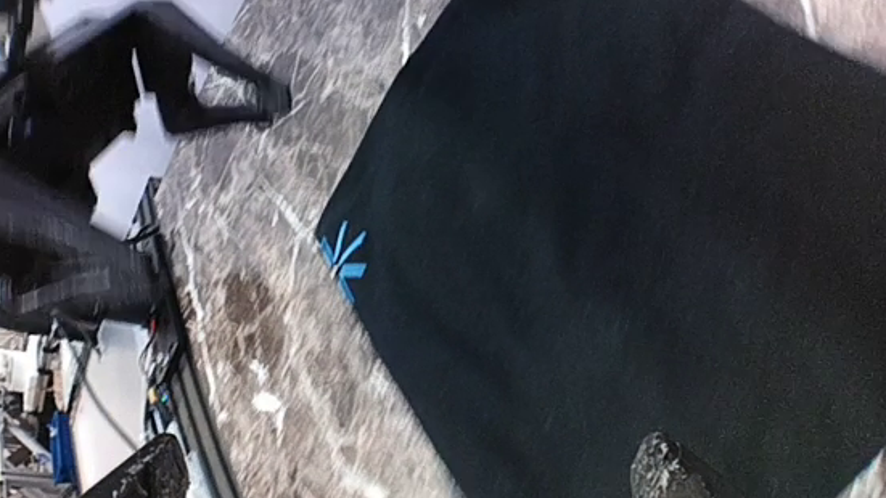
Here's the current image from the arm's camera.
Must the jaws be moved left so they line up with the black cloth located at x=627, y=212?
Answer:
No
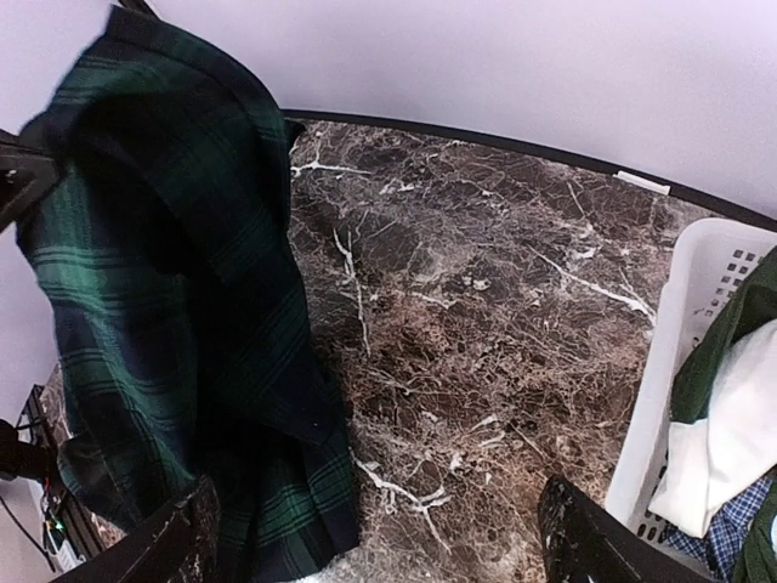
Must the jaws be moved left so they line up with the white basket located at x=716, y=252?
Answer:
No
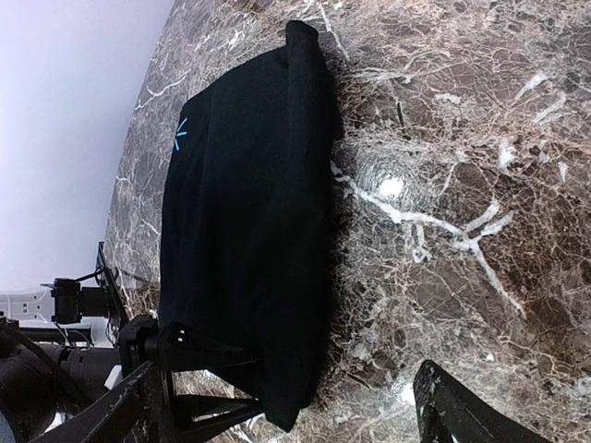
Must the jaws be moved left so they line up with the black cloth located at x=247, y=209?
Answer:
Yes
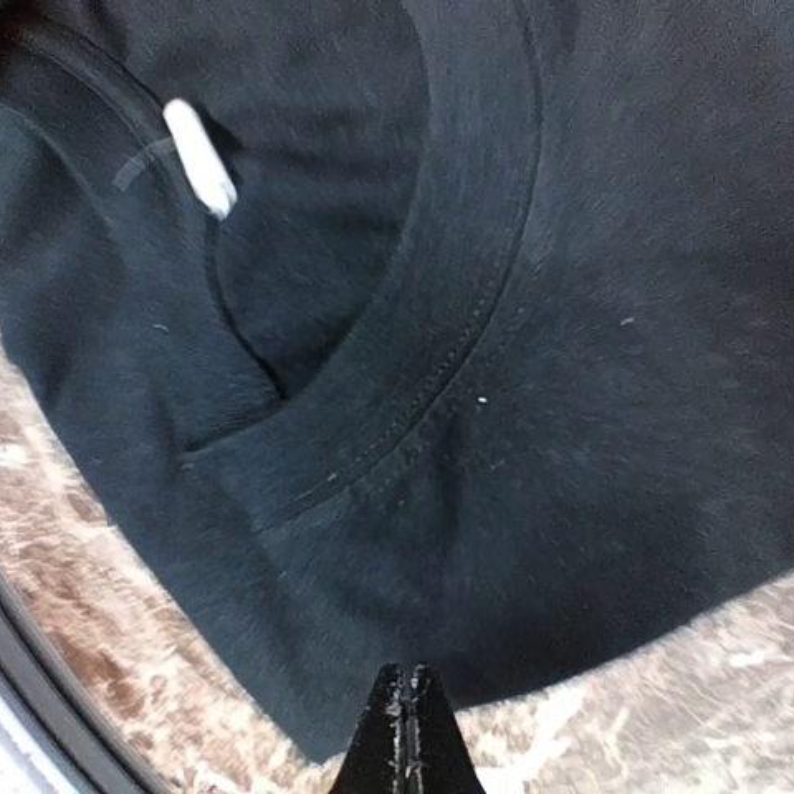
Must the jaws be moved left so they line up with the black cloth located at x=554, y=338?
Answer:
No
